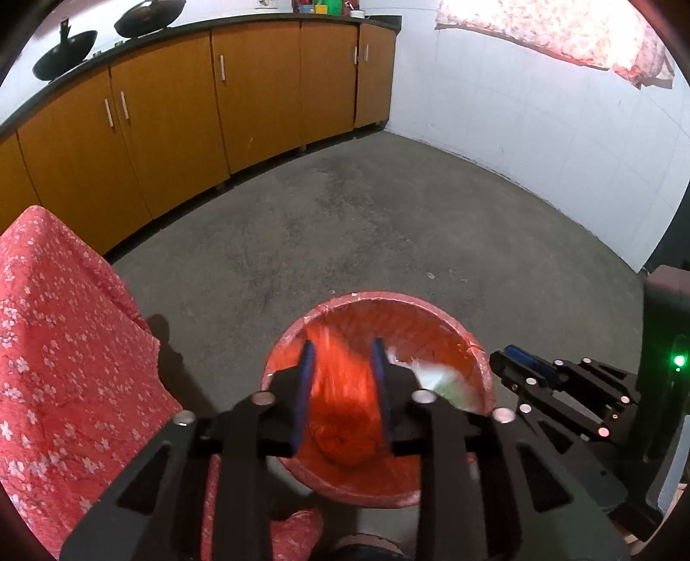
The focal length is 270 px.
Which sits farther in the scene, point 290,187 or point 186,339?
point 290,187

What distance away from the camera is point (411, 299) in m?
0.36

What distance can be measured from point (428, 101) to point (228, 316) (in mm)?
1602

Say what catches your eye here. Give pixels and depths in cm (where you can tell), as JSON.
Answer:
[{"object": "red flowered cloth", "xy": [56, 345]}, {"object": "red waste basket", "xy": [466, 341], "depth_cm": 31.9}, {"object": "bunched orange-red plastic bag", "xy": [345, 406]}]

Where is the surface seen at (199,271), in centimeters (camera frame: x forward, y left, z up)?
(76.1, 46.3, 3.1)

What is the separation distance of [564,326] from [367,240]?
73.7 cm

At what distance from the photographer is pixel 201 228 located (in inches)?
35.46

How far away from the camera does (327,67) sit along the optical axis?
99.2 centimetres

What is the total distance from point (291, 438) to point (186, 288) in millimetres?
803

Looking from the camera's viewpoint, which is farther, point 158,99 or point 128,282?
point 128,282

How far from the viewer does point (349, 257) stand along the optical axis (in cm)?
81.1

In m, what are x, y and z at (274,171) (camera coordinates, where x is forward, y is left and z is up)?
(1.188, 0.345, 0.537)

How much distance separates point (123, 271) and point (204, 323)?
1.635ft

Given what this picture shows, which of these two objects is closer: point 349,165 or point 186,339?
point 186,339

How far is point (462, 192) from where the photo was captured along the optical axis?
1.12 m

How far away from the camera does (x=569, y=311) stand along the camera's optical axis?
679 millimetres

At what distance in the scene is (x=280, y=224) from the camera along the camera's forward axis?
914 millimetres

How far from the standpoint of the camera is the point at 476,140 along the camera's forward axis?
1.27m
